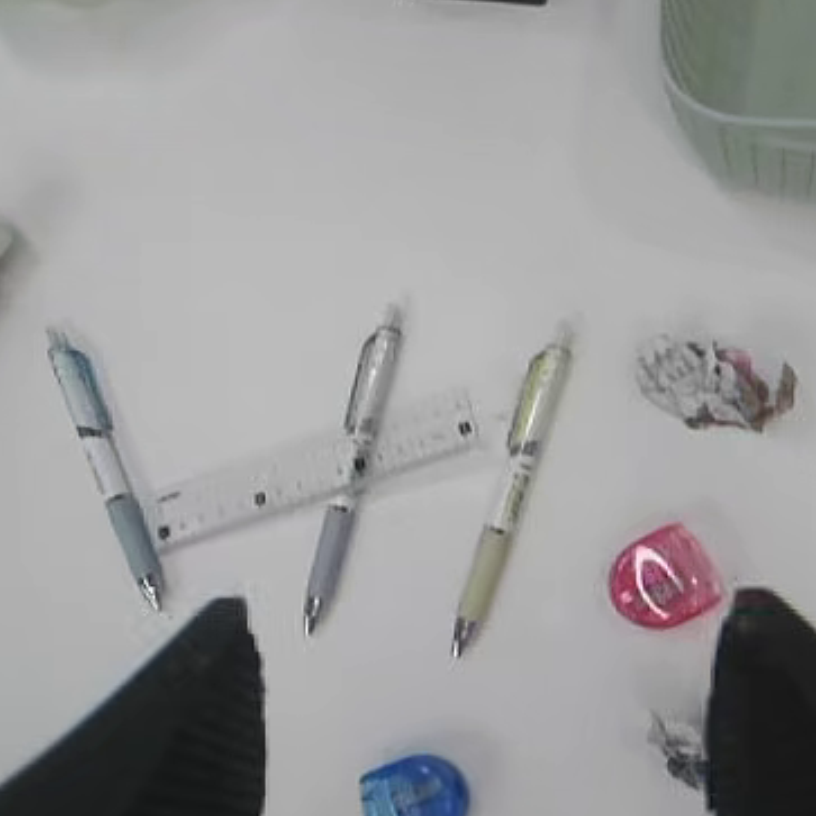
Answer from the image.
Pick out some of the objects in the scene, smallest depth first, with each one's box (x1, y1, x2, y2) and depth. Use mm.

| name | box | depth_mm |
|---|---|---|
| crumpled candy wrapper | [636, 335, 798, 432] | 458 |
| pen | [452, 328, 571, 659] | 468 |
| clear plastic ruler | [146, 391, 481, 551] | 483 |
| pen | [303, 306, 402, 636] | 488 |
| pen | [47, 330, 164, 611] | 520 |

